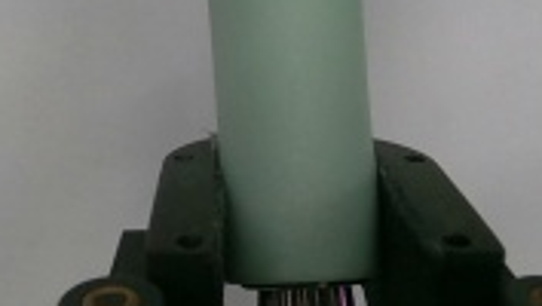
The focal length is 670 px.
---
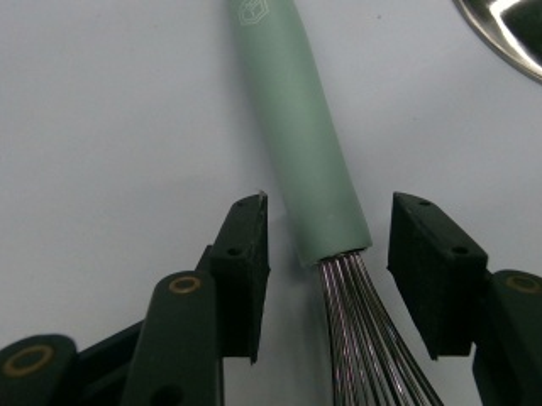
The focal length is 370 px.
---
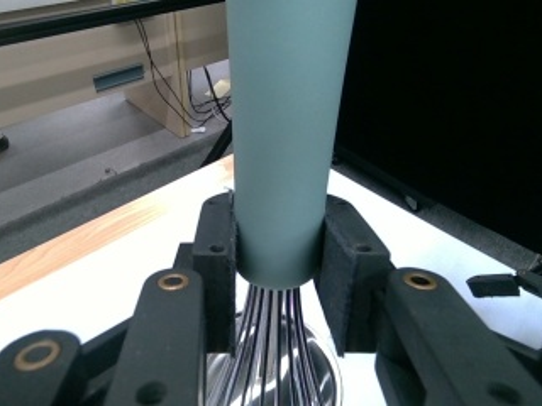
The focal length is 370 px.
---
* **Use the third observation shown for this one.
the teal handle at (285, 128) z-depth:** 7.6 centimetres
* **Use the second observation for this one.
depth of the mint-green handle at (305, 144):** 9.5 centimetres
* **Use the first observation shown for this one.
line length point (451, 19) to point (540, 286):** 10.7 centimetres
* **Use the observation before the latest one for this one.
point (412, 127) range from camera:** 14.0 centimetres
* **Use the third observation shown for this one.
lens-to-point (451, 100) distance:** 95.0 centimetres
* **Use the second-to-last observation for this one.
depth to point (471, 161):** 13.7 centimetres
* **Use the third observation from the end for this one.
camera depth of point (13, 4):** 15.0 centimetres
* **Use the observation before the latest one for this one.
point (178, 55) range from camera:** 14.6 centimetres
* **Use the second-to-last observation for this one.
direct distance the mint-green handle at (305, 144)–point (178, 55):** 8.1 centimetres
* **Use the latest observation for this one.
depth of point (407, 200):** 161.3 centimetres
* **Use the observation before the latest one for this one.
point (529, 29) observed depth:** 14.2 centimetres
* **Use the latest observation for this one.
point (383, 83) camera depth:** 104.2 centimetres
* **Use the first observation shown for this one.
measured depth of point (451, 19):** 17.0 centimetres
